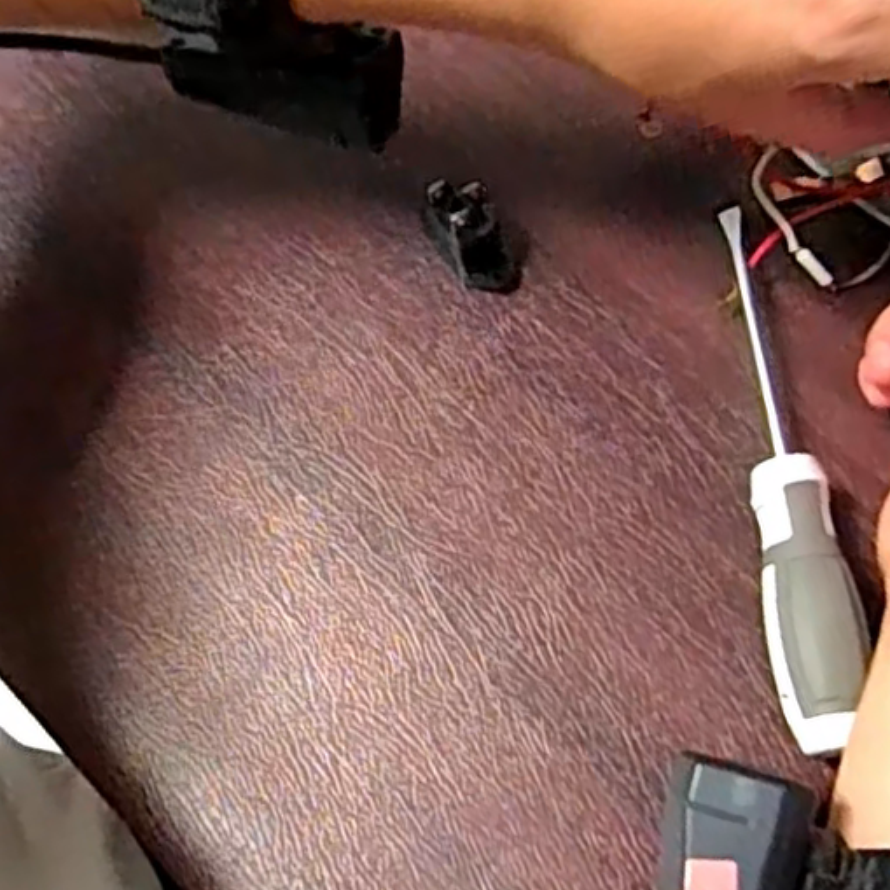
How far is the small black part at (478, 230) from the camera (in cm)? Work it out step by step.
Opposite edges: (447, 180), (492, 293)
Actual size across the line of sight ~ 4.2 cm
Apparent size = sqrt((492 - 447)**2 + (293 - 180)**2) = 122 px
Focal length ~ 1060 px
Distance = focal length * actual size / apparent size = 1060 * 4.2 / 122 = 36.5 cm
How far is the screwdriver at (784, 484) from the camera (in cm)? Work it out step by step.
Opposite edges: (740, 210), (817, 758)
Actual size across the line of sight ~ 17.2 cm
Apparent size = sqrt((817 - 740)**2 + (758 - 210)**2) = 553 px
Distance = focal length * actual size / apparent size = 1060 * 17.2 / 553 = 33.0 cm
